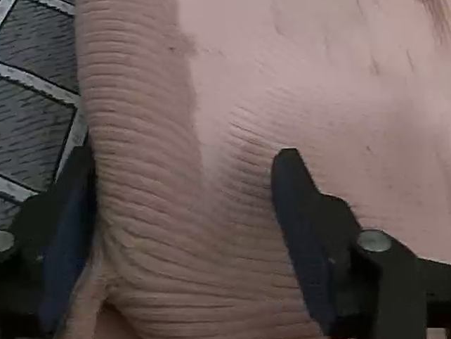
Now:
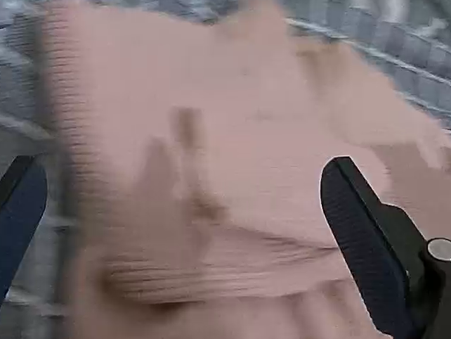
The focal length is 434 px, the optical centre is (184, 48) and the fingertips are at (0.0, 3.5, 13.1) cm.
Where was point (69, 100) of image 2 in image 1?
[104, 49]
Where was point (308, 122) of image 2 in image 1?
[430, 85]
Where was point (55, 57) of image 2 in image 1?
out of view
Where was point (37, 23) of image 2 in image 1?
out of view
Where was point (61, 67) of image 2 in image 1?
[97, 3]
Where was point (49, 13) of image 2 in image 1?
out of view
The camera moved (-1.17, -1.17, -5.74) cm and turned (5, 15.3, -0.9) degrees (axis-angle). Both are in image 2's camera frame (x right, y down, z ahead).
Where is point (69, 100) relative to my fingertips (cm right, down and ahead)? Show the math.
Match in image 1: (104, 49)
Lens distortion: small
Without the rotation = (104, 49) rotated by (-5, -15.3, 0.9) degrees = (-26, 87)
Shift in x = -26 - 69 = -95 px
Pixels from centre = -26 - 184 = -210 px
Depth = (focal length * move right - pixels from centre * move ahead) / shift = (434 * (-1.17) - (-210) * (-5.74)) / (-95) = (-507.78 - 1205.4) / (-95) = -1713.18 / (-95) = 18.0 cm
Right of the camera = (x - centre x) * depth / focal length = (69 - 184) * 18.0 / 434 = -4.8 cm
Down from the camera = (y - centre y) * depth / focal length = (100 - 48) * 18.0 / 434 = 2.2 cm
From the fingertips = (right, down, depth) - fingertips = (-4.8, 2.2, 18.0) - (0.0, 3.5, 13.1) = (-4.8, -1.3, 4.9) cm
Between the fingers? no
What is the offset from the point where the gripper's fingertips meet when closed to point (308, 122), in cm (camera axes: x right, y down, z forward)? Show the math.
Match in image 1: (430, 85)
Lens distortion: too large to triangulate
Estimated depth: about 27.2 cm
Right of the camera: about 8.0 cm
Down from the camera: about 4.8 cm
From the fingertips = (right, down, depth) - fingertips = (8.0, 4.8, 27.2) - (0.0, 3.5, 13.1) = (8.0, 1.3, 14.1) cm
Between the fingers? no
